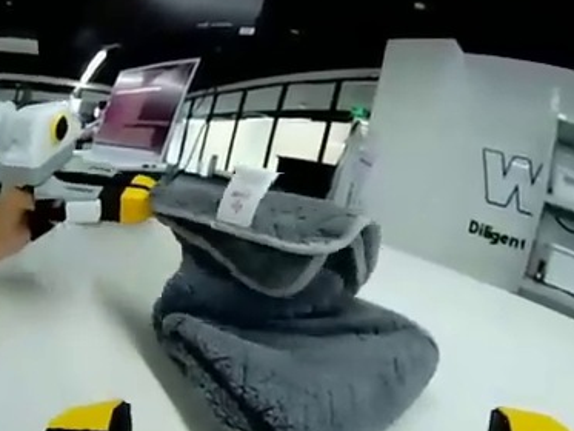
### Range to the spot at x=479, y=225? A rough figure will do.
2.4m.

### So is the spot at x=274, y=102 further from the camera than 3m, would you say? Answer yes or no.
Yes.

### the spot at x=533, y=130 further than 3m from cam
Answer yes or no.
No.

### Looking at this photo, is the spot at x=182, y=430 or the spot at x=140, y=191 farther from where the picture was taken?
The spot at x=140, y=191.

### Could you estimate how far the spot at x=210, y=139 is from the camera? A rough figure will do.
5.9m.

